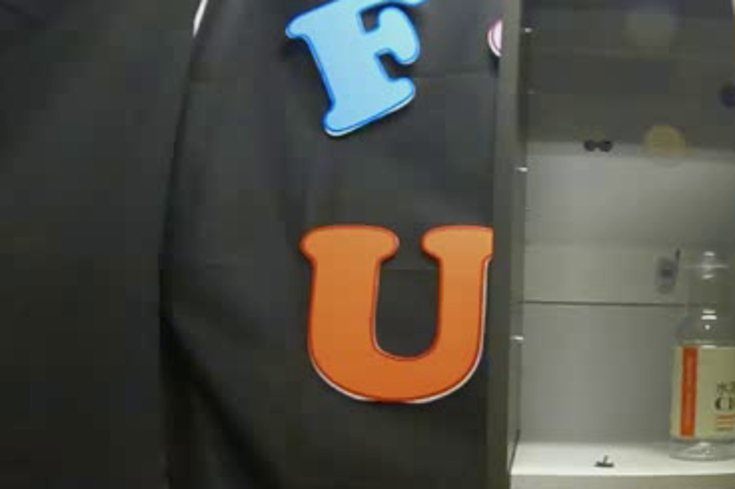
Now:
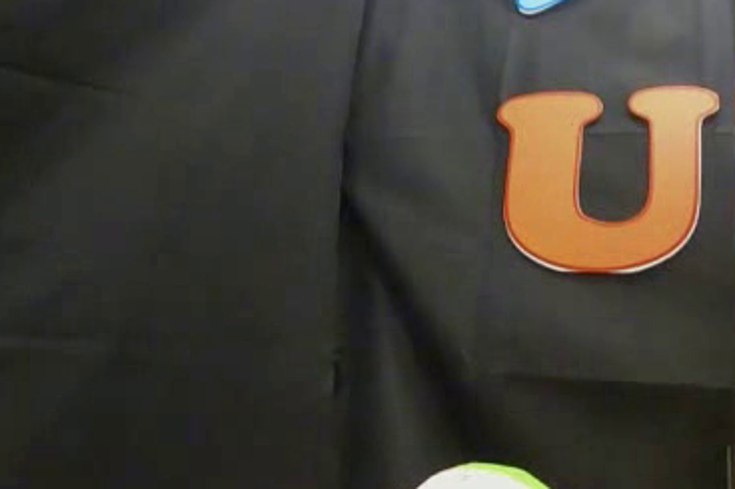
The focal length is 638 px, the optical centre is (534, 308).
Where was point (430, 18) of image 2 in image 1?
[241, 132]
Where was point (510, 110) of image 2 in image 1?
[314, 241]
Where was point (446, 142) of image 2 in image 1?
[254, 270]
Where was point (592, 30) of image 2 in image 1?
[393, 156]
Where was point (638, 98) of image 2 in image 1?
[430, 237]
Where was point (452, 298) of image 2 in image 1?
[265, 418]
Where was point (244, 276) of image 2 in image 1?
[82, 402]
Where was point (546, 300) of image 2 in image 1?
[348, 425]
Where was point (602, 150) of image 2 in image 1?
[396, 287]
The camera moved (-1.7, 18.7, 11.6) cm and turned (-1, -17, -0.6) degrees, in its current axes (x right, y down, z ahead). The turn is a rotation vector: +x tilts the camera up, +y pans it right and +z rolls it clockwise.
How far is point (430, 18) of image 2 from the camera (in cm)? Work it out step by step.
Match in image 1: (241, 132)
Lens distortion: too large to triangulate
Depth by eye ≈ 95.2 cm
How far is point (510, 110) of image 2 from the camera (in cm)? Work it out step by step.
Match in image 1: (314, 241)
Lens distortion: too large to triangulate
Depth by eye ≈ 88.4 cm
